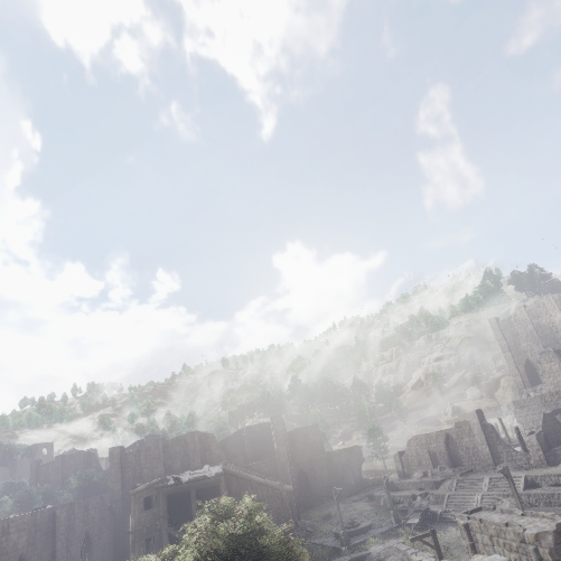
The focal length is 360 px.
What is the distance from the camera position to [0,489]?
3089 inches

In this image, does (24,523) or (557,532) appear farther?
(24,523)

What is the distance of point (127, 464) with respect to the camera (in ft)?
141

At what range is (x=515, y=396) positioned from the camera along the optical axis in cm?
6683

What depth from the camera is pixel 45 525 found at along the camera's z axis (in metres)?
30.8

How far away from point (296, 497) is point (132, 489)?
23.1 meters

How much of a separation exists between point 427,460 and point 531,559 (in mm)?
31965

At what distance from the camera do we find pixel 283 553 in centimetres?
1419

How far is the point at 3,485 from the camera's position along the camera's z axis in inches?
3117

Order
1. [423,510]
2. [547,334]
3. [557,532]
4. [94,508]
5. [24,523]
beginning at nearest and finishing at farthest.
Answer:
[557,532]
[24,523]
[423,510]
[94,508]
[547,334]

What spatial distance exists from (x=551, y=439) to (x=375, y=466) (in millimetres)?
36696

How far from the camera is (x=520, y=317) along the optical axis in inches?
2064

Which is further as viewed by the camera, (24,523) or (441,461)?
(441,461)

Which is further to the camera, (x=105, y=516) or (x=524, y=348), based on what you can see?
(x=524, y=348)

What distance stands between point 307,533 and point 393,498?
11.4 meters

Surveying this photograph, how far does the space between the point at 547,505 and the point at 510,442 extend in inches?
1079

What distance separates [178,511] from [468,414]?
6822 centimetres

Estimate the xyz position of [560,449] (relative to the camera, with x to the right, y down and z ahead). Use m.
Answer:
(26.28, 15.96, 30.30)

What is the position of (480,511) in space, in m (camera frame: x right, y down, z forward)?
(11.73, 13.53, 19.02)

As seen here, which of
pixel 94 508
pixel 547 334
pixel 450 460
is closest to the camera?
pixel 94 508

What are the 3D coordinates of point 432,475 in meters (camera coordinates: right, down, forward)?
(18.64, 23.88, 40.48)

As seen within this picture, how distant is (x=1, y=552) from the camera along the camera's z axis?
26.4m

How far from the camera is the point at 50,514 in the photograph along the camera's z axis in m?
31.7
